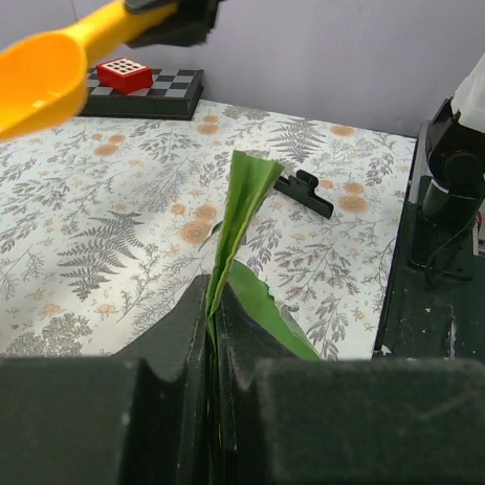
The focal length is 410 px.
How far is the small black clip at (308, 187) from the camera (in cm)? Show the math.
True size ≈ 4.1 cm
Edge pixels: (300, 204), (315, 177)
Size in the image = √((315 - 300)² + (204 - 177)²) = 31 px
Depth = focal length × true size / size in the image = 410 × 4.1 / 31 = 54.2 cm
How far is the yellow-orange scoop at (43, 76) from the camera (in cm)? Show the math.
True size ≈ 6.1 cm
Edge pixels: (28, 39), (63, 121)
Size in the image = √((63 - 28)² + (121 - 39)²) = 89 px
Depth = focal length × true size / size in the image = 410 × 6.1 / 89 = 28.1 cm
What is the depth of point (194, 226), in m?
0.536
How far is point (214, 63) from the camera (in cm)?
83.4
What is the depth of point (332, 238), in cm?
51.6
